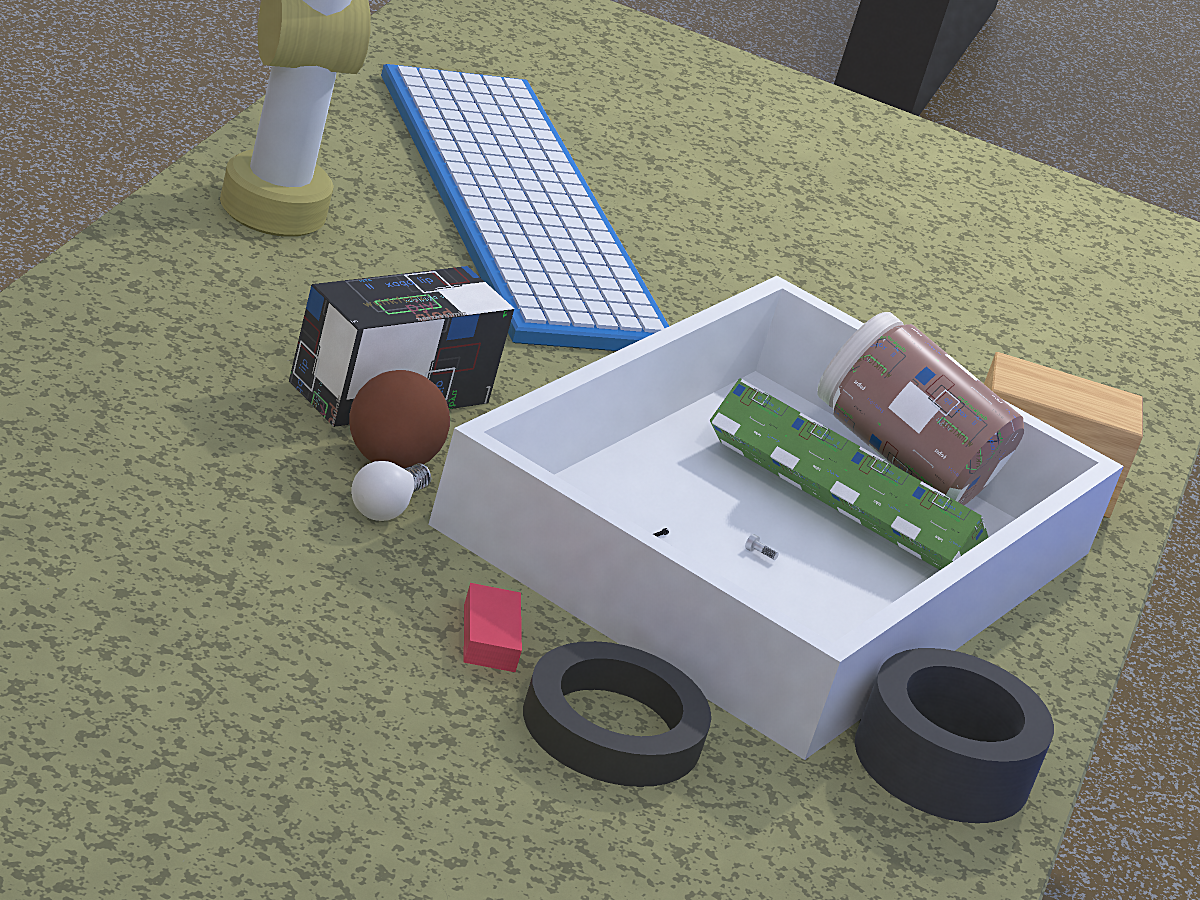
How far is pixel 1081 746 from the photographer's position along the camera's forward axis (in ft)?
6.267

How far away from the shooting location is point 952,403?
6.681ft

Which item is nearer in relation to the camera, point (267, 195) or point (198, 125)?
point (267, 195)

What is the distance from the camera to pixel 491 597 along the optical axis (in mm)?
1852

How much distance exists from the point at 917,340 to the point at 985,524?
15.1 centimetres

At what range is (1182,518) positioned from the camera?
3.783m

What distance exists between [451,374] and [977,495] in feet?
1.304

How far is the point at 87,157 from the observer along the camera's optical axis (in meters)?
3.859

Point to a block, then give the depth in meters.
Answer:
(492,627), 1.824 meters

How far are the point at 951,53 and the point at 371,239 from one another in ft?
8.827

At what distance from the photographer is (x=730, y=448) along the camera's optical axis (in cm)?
211.9

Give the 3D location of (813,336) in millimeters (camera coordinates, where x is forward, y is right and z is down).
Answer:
(2191, 157, -84)

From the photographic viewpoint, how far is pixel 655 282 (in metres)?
2.320

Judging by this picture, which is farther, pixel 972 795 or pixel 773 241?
pixel 773 241

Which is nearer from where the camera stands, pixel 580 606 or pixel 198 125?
pixel 580 606

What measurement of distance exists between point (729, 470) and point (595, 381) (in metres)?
0.141

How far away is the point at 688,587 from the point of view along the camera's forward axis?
1.830 metres

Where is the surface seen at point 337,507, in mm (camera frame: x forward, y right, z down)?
(1926, -170, 37)
